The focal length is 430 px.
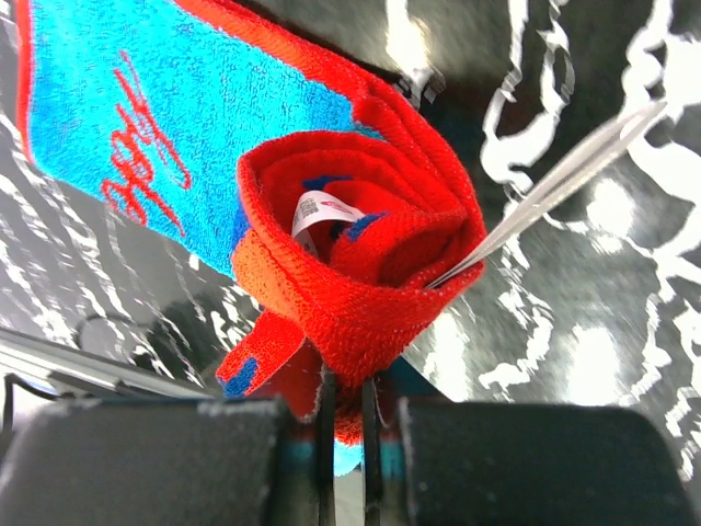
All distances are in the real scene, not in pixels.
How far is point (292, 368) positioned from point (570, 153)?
0.103m

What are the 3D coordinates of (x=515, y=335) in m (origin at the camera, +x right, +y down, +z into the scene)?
(0.067, 0.028, 0.179)

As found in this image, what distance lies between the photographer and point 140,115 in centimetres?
18.7

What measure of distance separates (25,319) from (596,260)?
52.0cm

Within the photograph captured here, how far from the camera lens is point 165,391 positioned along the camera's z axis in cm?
38.0

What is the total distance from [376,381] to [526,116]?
0.096 meters

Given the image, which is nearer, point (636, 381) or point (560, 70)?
point (560, 70)

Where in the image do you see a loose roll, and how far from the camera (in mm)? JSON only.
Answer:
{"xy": [362, 236], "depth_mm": 104}

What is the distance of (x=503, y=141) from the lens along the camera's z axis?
0.139m

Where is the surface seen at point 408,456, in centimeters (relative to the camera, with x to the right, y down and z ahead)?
(0.4, 1.4, 3.2)

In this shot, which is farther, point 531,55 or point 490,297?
point 490,297

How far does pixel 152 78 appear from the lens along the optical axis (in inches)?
6.99

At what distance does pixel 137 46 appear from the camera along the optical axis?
0.174m

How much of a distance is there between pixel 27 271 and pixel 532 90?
16.51 inches

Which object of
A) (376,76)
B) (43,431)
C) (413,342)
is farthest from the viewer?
(413,342)

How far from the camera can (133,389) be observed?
412 millimetres

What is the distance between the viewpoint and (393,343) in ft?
0.312

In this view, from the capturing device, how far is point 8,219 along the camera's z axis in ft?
1.087
